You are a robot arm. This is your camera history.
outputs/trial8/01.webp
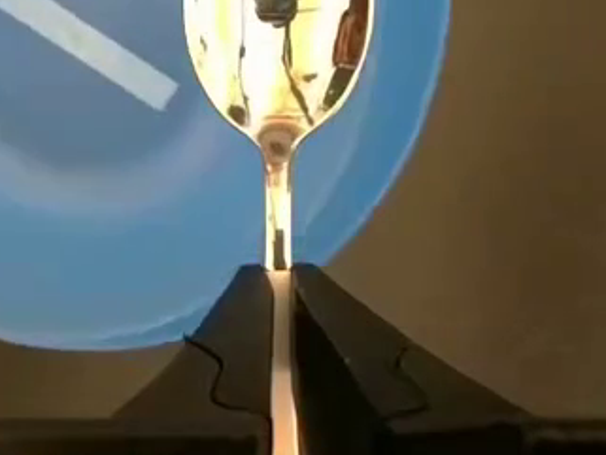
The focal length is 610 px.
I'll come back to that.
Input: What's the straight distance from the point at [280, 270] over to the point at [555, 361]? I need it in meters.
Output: 0.230 metres
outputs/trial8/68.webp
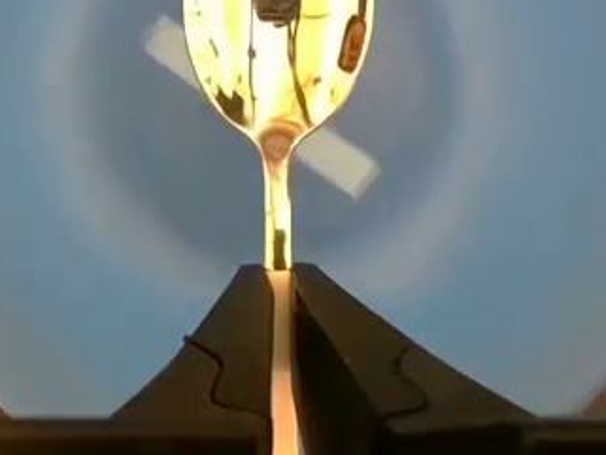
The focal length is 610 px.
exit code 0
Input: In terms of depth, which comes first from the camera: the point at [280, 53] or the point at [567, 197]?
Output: the point at [280, 53]
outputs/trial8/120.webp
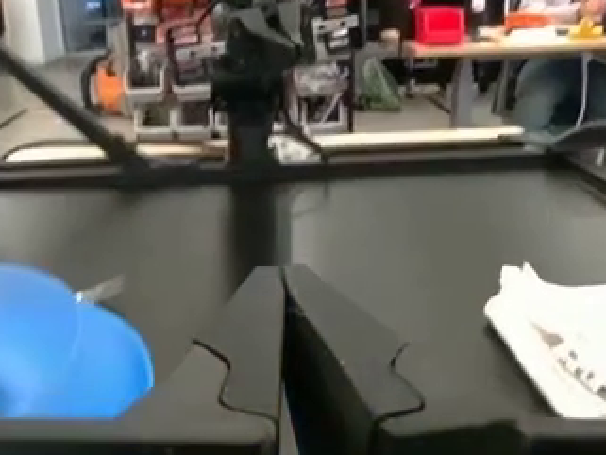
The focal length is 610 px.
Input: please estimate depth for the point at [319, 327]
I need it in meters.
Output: 0.081 metres
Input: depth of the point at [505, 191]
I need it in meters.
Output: 0.681 metres
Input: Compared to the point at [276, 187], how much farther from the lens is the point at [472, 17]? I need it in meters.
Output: 1.973 metres
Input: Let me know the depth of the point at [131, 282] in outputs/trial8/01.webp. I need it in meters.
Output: 0.183 metres
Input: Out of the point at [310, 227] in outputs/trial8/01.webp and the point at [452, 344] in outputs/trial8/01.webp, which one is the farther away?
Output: the point at [452, 344] in outputs/trial8/01.webp
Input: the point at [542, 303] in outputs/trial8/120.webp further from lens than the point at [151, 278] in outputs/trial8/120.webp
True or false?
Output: false
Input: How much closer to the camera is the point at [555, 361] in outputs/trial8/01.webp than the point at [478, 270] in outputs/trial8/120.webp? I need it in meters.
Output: 0.227 metres
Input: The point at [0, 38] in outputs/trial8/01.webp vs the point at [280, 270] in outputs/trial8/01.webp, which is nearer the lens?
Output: the point at [280, 270] in outputs/trial8/01.webp
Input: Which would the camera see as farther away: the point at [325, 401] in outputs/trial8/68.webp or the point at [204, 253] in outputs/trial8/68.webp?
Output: the point at [204, 253] in outputs/trial8/68.webp
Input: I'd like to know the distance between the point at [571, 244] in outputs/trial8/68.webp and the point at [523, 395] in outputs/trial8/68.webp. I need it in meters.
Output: 0.045 metres
